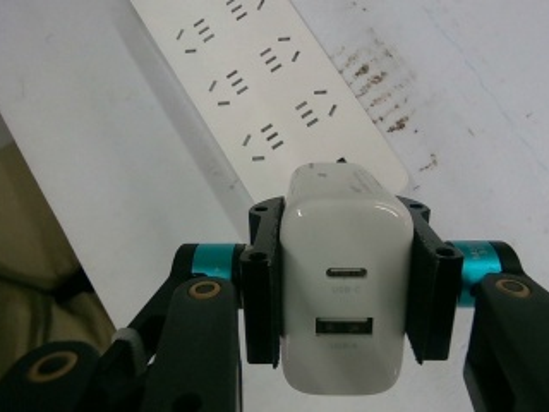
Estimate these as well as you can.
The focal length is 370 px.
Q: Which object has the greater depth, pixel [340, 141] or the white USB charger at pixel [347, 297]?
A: pixel [340, 141]
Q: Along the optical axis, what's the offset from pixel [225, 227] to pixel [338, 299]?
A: -17.4 cm
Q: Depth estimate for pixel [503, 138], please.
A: 23.4 cm
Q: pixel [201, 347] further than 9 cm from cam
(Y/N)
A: N
